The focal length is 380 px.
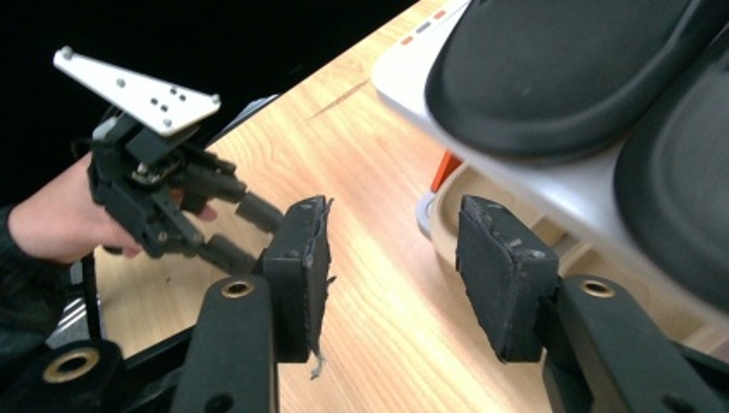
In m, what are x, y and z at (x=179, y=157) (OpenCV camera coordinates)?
(-0.142, -0.038, 0.288)

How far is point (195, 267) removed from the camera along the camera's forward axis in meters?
0.39

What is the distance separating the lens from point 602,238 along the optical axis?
0.445 feet

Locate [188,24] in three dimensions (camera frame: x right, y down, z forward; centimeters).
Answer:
(-46.4, -48.0, 98.3)

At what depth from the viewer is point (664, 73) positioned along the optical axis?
0.14 metres

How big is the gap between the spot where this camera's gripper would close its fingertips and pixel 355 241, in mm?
245

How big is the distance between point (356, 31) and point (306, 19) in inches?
7.85

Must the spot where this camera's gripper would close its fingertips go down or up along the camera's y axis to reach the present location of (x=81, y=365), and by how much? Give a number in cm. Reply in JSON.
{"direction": "down", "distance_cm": 1.8}

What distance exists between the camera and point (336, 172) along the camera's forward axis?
405mm

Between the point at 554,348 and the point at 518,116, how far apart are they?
111 millimetres

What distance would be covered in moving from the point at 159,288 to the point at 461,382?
31.2cm

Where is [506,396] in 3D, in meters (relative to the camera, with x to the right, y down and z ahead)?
(0.100, 0.133, 0.259)

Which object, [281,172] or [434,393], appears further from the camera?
[281,172]

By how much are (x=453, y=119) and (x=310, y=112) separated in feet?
1.06

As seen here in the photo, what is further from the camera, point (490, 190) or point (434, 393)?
point (490, 190)

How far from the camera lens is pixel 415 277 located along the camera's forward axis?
32.1 cm

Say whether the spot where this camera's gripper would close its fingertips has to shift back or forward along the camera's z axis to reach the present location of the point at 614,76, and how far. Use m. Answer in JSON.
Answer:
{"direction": "forward", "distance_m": 0.036}

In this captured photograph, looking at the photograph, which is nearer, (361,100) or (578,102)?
(578,102)

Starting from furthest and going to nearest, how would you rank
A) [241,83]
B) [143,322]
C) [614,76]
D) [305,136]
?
[241,83] > [305,136] > [143,322] > [614,76]

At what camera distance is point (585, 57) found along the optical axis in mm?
158

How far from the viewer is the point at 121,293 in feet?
1.31

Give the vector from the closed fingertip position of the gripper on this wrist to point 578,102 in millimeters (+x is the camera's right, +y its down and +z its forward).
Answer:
(77, -48, 36)

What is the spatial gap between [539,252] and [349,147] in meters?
0.36

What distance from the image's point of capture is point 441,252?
0.29m

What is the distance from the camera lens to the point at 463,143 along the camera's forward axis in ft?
0.55

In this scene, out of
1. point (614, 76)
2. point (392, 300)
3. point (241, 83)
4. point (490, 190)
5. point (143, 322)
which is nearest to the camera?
point (614, 76)

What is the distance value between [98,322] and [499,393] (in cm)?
39.4
